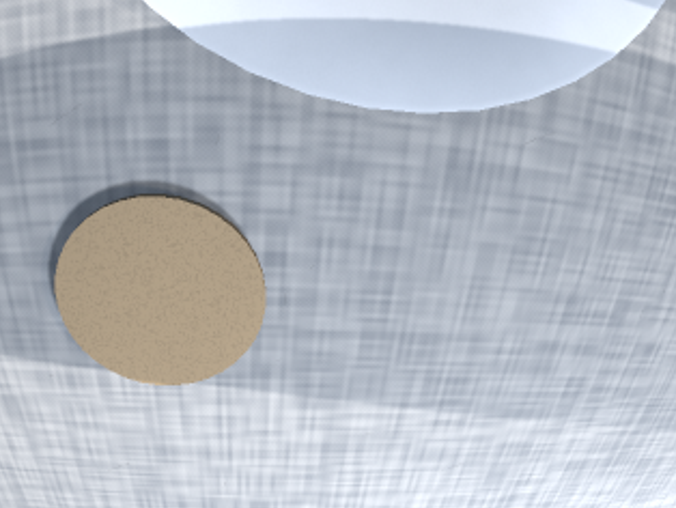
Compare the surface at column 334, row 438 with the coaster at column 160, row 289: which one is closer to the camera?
The coaster at column 160, row 289.
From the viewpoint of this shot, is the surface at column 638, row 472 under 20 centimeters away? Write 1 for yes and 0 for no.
0
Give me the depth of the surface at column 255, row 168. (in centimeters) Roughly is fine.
21 centimeters.
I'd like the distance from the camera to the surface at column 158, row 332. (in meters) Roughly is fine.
0.23 meters.
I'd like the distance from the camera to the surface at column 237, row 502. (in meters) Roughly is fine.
0.28 meters.
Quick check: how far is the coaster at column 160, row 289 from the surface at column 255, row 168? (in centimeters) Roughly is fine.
6 centimeters.
